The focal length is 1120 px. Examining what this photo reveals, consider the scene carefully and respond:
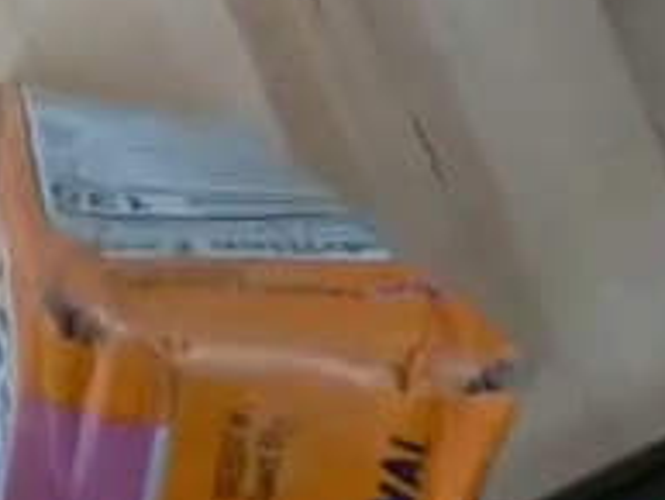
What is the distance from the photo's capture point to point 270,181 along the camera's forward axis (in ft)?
0.455

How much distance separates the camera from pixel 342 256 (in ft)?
0.347

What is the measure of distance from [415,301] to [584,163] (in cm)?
14.2

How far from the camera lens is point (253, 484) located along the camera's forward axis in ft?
0.277

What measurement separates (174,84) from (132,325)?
4.89 inches

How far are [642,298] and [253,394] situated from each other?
0.576 ft

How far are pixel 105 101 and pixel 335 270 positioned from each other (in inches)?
4.07

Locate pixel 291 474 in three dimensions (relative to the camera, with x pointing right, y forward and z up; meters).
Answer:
(-0.003, 0.085, -0.017)

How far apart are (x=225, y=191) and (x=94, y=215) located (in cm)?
2.5

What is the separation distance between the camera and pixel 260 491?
85 mm

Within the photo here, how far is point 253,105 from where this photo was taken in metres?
0.207

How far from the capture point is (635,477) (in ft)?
0.823

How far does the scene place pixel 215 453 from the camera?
83 millimetres

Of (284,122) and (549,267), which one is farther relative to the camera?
(549,267)

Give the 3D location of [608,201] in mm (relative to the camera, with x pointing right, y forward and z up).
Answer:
(51, 238, 9)

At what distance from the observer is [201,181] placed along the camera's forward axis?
131mm

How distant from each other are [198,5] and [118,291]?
0.121 meters

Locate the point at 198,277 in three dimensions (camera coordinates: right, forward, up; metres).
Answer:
(-0.011, 0.093, -0.002)

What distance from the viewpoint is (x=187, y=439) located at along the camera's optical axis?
0.082 metres
